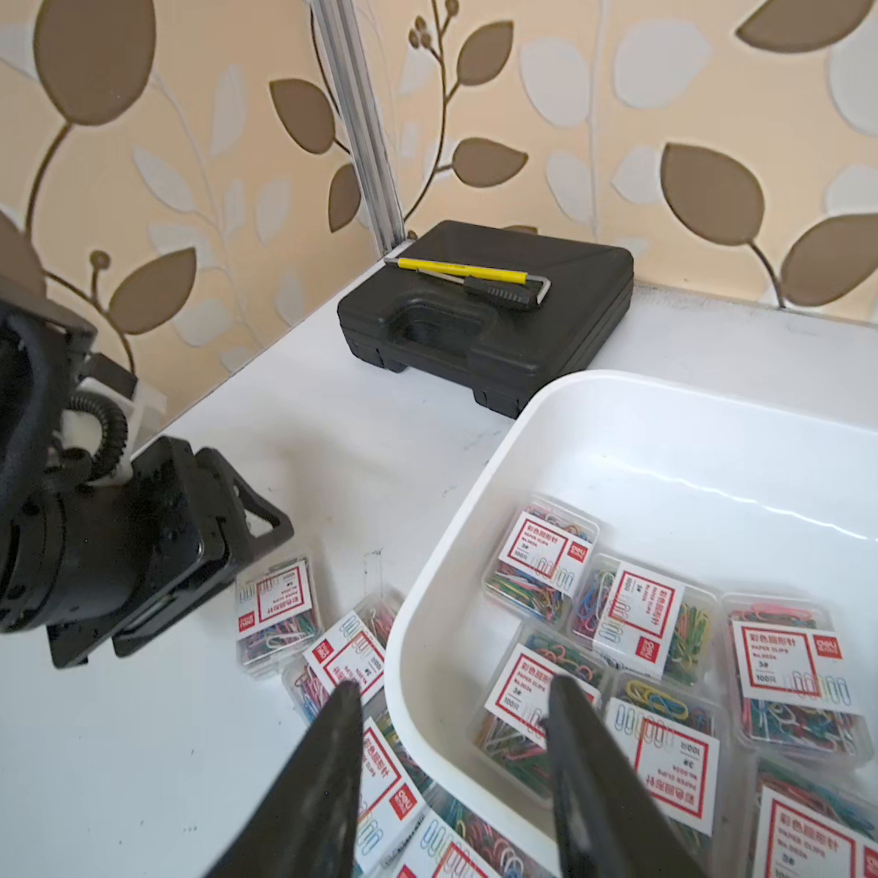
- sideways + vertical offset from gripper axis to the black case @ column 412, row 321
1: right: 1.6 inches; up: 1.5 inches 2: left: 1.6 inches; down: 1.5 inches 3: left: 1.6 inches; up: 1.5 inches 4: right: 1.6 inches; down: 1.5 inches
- 2
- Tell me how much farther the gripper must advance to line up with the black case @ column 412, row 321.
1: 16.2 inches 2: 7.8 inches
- 1
